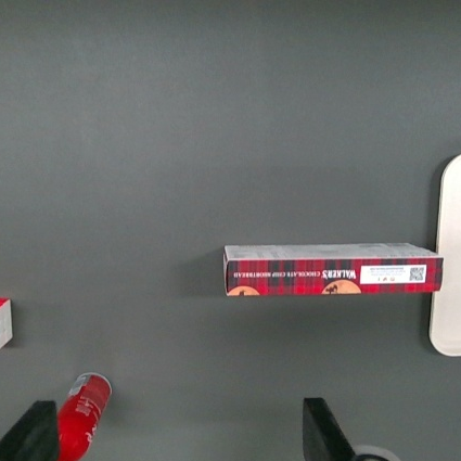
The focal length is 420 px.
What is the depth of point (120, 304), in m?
0.547
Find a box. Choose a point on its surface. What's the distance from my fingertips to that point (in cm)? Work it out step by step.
Where the fingertips would meet: at (177, 400), depth ~ 16.3 cm
Box: at (333, 270), depth ~ 45.6 cm
Forward = object depth - fingertip depth = 45.6 - 16.3 = 29.3 cm
Right of the fingertips ~ 14.8 cm
Down from the fingertips ~ -4.7 cm
Straight-line distance = sqrt(forward**2 + right**2 + down**2) = sqrt(29.3**2 + 14.8**2 + (-4.7)**2) = 33.2 cm
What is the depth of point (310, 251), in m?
0.493
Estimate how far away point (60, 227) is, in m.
0.523
